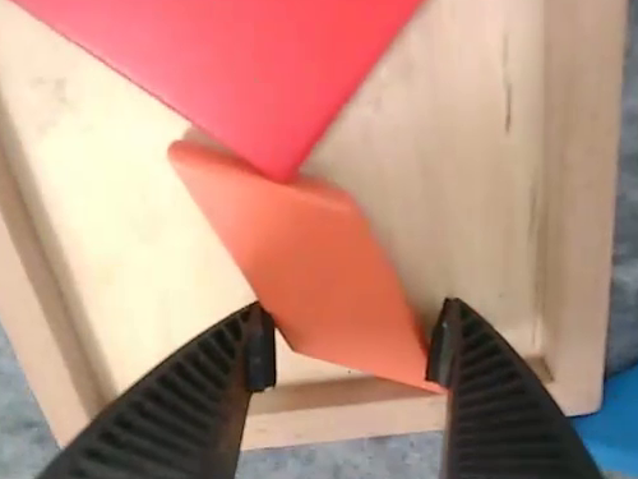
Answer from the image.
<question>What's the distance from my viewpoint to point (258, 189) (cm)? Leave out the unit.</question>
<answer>10.9</answer>
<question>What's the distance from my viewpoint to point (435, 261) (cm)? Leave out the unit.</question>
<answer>12.5</answer>
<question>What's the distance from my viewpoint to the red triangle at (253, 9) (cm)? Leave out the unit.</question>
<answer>9.7</answer>
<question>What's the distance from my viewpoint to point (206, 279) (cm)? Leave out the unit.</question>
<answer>12.7</answer>
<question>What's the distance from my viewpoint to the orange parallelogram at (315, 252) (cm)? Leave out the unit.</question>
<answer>11.6</answer>
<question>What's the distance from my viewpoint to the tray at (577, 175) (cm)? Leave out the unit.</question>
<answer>10.9</answer>
